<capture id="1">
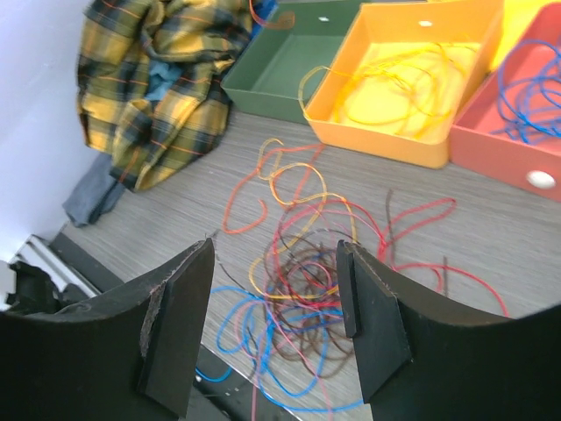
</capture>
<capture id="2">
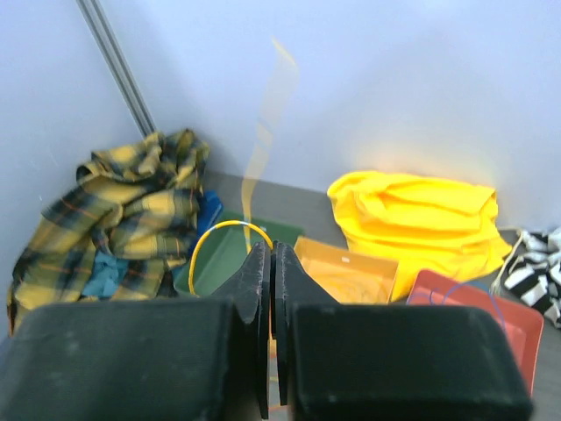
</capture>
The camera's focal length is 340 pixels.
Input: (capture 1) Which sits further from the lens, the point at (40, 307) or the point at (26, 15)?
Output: The point at (26, 15) is further.
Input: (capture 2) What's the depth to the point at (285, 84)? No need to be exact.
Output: That's 646 mm.
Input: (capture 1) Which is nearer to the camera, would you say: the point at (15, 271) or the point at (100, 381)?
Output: The point at (100, 381), I think.
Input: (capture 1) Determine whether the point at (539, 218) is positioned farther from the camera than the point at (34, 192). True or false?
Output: false
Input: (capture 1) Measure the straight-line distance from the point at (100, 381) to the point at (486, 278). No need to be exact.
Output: They're about 355 mm apart.
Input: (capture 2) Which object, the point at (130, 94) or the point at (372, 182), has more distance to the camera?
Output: The point at (130, 94) lies farther out.
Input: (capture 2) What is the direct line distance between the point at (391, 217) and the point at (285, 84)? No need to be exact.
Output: Looks like 313 mm.
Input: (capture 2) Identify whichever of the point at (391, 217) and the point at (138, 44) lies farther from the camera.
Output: I'd go with the point at (138, 44).
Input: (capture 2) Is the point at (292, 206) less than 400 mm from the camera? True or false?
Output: false
